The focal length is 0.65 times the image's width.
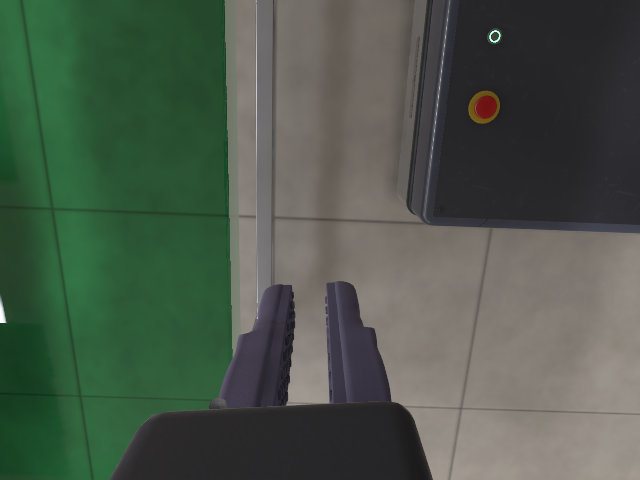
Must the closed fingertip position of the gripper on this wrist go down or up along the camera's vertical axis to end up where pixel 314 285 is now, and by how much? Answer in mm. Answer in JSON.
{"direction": "down", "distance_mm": 84}

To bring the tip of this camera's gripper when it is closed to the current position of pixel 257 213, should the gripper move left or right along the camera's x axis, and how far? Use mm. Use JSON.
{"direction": "left", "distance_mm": 112}

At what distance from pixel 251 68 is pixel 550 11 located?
0.54 m

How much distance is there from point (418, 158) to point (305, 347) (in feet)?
1.86

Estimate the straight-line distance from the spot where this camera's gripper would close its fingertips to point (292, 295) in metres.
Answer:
0.01

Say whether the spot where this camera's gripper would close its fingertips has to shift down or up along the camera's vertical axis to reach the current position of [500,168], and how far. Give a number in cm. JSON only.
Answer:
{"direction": "up", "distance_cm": 13.8}

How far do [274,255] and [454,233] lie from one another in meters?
0.42

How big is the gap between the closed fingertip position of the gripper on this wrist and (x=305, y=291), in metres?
0.85

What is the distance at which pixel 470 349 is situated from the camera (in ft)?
3.47

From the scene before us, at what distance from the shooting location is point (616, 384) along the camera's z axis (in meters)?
1.09

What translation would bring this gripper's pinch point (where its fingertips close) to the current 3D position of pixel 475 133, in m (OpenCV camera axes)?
(0.245, -0.190, 0.482)

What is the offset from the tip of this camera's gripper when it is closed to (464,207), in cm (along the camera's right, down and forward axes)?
(23.9, -7.8, 51.6)

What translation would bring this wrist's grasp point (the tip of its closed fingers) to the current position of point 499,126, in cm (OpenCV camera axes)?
(28.1, -20.0, 47.9)

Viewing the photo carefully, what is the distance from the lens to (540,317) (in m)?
1.03

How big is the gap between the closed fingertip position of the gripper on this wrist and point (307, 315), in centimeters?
87.6

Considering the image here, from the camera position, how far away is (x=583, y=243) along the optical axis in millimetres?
975

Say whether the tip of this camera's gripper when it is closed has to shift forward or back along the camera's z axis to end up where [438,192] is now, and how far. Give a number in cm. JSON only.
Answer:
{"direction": "forward", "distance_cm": 50.9}

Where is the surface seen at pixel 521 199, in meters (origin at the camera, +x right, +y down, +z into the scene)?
(0.327, -0.066, 0.679)

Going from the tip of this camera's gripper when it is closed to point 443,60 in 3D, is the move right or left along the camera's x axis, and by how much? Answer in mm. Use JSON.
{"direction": "right", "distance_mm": 187}

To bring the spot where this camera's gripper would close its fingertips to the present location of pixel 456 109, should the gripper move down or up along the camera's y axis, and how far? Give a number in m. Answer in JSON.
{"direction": "up", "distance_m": 0.224}
